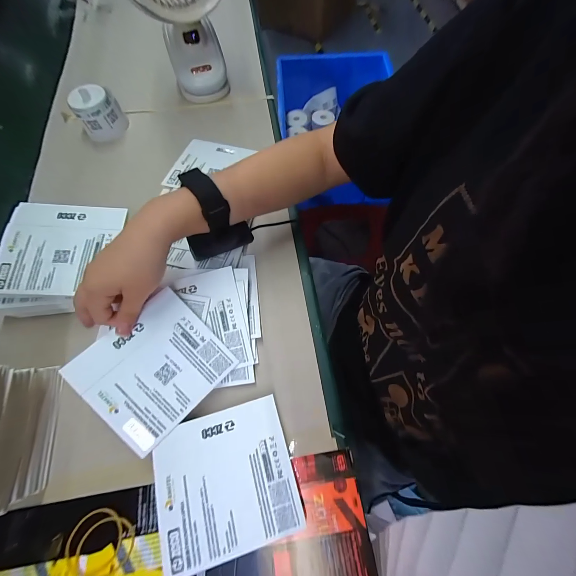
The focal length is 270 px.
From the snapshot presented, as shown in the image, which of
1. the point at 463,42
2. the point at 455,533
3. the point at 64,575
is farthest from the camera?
the point at 64,575

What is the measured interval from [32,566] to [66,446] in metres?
0.091

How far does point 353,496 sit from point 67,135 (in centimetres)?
66.1

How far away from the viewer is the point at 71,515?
24.4 cm

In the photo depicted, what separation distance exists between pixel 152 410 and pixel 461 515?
248 mm

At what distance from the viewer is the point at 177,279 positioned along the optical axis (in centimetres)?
30.2

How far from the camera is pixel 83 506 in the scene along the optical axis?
9.75 inches

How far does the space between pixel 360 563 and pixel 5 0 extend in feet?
4.910

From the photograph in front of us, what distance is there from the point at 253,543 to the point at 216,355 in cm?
16.0

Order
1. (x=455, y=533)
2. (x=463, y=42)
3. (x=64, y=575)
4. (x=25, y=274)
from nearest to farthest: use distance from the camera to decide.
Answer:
(x=455, y=533)
(x=463, y=42)
(x=64, y=575)
(x=25, y=274)

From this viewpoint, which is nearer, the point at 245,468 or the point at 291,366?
the point at 245,468

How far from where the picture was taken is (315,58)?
0.726 meters

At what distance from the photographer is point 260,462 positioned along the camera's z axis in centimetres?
24.5

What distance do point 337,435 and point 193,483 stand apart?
14.1 cm

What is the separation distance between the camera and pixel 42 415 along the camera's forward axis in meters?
0.262

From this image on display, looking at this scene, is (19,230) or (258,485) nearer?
(258,485)

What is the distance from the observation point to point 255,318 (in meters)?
0.308

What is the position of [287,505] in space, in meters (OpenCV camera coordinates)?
(-0.001, 0.191, 0.234)

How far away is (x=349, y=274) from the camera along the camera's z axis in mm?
512

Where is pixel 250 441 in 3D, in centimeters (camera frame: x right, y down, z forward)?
(-3.5, 14.6, 25.3)

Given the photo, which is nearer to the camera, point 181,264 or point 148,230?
point 148,230

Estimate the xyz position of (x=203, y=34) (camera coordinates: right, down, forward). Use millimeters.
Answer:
(-133, -400, 421)

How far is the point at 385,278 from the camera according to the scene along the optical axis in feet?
0.819
